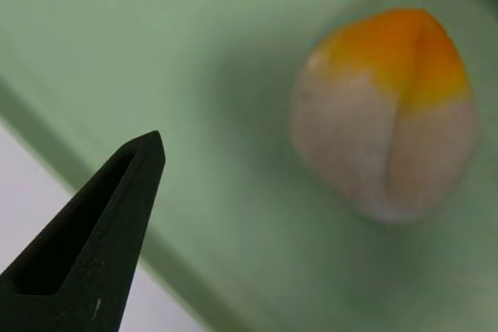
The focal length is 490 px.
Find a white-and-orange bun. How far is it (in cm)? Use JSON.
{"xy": [383, 107], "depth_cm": 12.7}
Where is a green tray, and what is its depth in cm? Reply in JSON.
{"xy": [123, 13], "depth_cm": 18.3}
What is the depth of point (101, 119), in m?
0.188
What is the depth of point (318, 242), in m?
0.181
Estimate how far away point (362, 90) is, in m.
0.126
